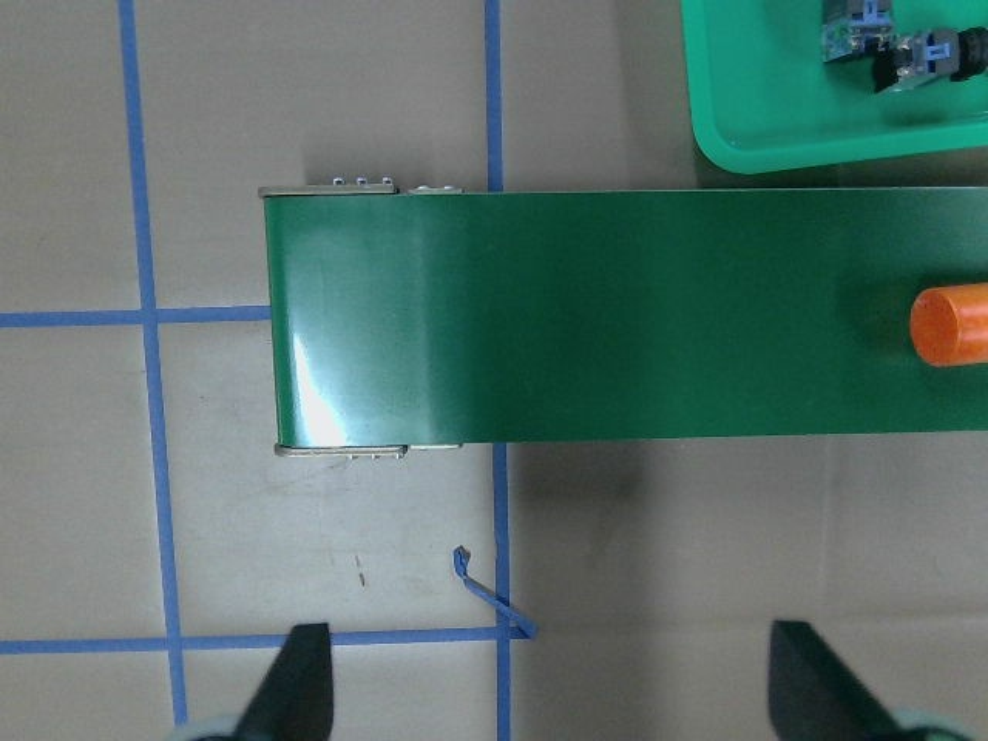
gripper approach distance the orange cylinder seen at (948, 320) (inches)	10.1
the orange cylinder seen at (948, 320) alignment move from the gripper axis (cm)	right by 24.7 / up by 6.1
